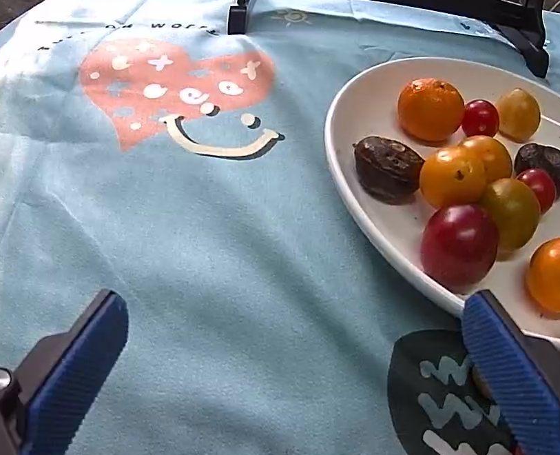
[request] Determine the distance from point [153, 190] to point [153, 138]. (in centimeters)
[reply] Roughly 4.6 centimetres
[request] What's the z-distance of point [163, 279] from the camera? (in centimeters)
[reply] Roughly 19.6 centimetres
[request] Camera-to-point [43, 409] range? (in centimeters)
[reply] Roughly 6.9 centimetres
